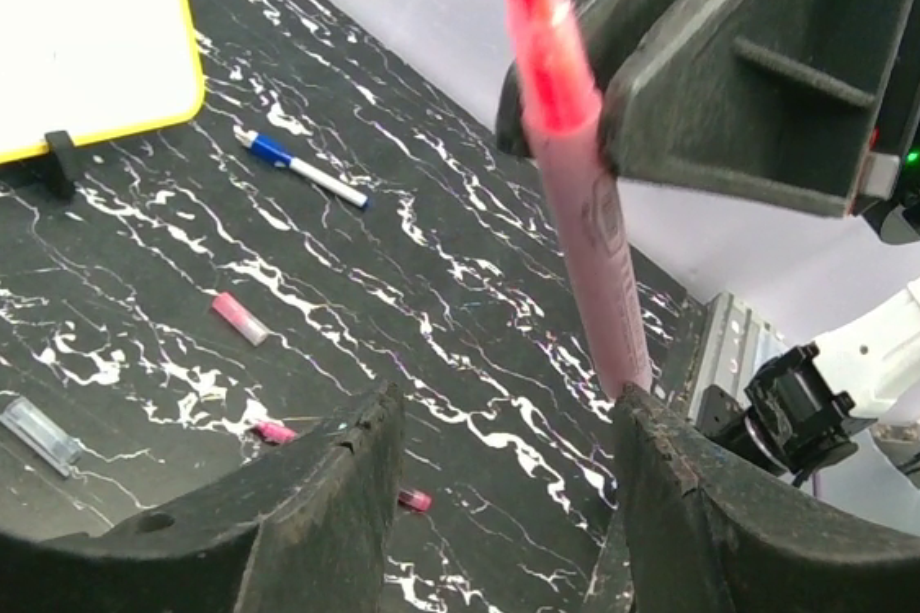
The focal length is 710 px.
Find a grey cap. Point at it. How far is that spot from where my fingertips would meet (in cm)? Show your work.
Where the fingertips would meet: at (505, 390), depth ≈ 14.9 cm
Grey cap: at (40, 437), depth ≈ 34.1 cm
Ahead = object depth - fingertip depth = 34.1 - 14.9 = 19.2 cm
Right of the fingertips ≈ -23.0 cm
Down from the fingertips ≈ 4.6 cm
Total distance = √(ahead² + right² + down²) = √(19.2² + (-23.0)² + 4.6²) = 30.3 cm
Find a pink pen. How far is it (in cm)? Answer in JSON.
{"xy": [576, 152], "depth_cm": 9.3}
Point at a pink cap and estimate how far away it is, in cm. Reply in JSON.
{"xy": [242, 317], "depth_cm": 45.4}
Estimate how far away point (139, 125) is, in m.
0.480
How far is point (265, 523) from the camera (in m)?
0.073
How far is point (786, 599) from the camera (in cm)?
5.4
